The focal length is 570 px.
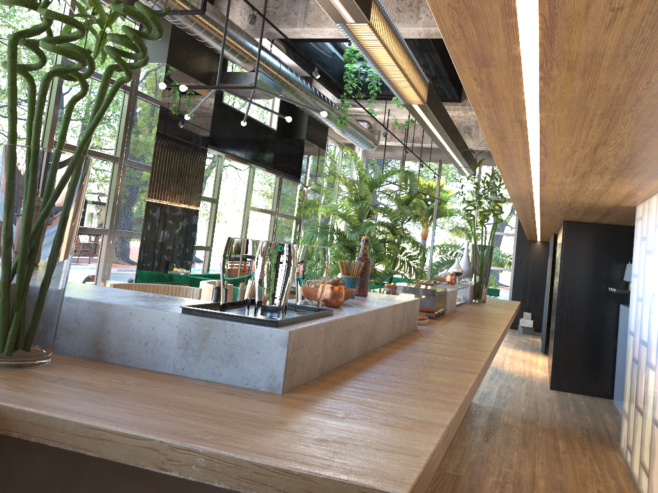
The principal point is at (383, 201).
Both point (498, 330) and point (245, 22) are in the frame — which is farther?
point (245, 22)

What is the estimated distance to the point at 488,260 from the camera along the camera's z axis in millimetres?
5113

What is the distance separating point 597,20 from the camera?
1391mm

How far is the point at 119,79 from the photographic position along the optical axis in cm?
140

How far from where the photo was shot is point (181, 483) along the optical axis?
4.60 ft

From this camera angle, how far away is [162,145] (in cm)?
652

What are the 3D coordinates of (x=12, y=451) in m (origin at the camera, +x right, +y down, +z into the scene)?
(-1.00, 0.68, 1.54)

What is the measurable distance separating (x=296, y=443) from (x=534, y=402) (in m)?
5.55

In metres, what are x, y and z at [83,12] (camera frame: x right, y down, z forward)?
(-0.86, -0.54, 1.63)

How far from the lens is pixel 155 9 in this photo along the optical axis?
5.52 meters

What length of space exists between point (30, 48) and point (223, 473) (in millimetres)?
1211

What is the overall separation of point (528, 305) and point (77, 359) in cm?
1218

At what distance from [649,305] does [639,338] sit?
42 centimetres

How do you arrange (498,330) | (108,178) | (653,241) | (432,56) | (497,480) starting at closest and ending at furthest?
(498,330)
(497,480)
(653,241)
(108,178)
(432,56)

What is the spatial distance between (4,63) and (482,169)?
12636 millimetres

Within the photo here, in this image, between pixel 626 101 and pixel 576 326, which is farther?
pixel 576 326

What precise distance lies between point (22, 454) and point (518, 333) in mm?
11451

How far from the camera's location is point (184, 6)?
5.63m

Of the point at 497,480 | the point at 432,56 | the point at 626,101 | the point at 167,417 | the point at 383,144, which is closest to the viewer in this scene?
the point at 167,417

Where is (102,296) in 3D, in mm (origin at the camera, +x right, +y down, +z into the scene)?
(-800, 274, 1625)

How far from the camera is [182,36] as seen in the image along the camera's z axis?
264 inches

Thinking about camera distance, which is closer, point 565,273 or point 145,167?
point 145,167

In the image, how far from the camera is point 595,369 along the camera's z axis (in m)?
6.66
